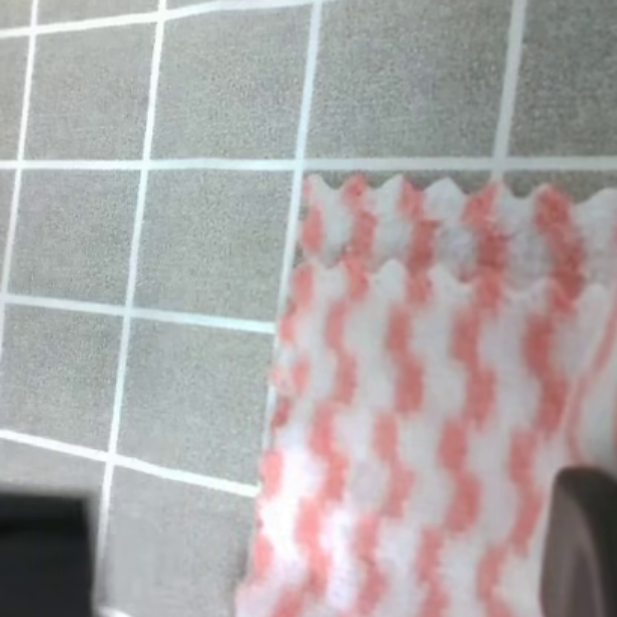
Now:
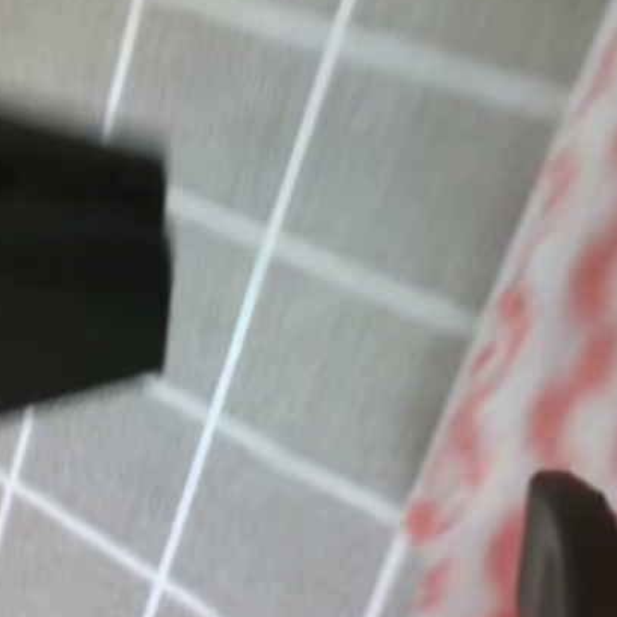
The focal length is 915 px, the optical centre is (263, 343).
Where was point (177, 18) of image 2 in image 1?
[28, 307]
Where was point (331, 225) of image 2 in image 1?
[148, 435]
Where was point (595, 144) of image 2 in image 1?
[298, 344]
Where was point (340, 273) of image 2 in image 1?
[160, 470]
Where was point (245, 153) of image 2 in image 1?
[85, 393]
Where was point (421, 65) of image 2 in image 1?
[184, 310]
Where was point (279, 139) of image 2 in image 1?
[106, 379]
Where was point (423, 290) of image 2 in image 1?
[215, 471]
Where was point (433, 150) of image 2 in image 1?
[203, 367]
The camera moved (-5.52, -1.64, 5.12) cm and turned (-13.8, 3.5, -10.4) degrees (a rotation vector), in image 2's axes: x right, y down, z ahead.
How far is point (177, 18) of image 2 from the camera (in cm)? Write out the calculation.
Match in image 1: (28, 307)
Lens distortion: small
Corrected for the turn = (28, 307) rotated by (13.8, -3.5, 10.4) degrees = (-13, 27)
Parallax in x = -13 - 177 = -190 px
Pixels from centre = -13 - 263 = -276 px
Depth = (focal length · move right - pixels from centre · move ahead) / parallax = (915 · (-5.52) - (-276) · 5.12) / (-190) = (-5050.8 - (-1413.12)) / (-190) = -3637.68 / (-190) = 19.1 cm
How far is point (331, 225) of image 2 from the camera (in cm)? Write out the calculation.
Match in image 1: (148, 435)
Lens distortion: small
Corrected for the turn = (148, 435) rotated by (13.8, -3.5, 10.4) degrees = (95, 186)
Parallax in x = 95 - 331 = -236 px
Pixels from centre = 95 - 263 = -168 px
Depth = (focal length · move right - pixels from centre · move ahead) / parallax = (915 · (-5.52) - (-168) · 5.12) / (-236) = (-5050.8 - (-860.16)) / (-236) = -4190.64 / (-236) = 17.8 cm
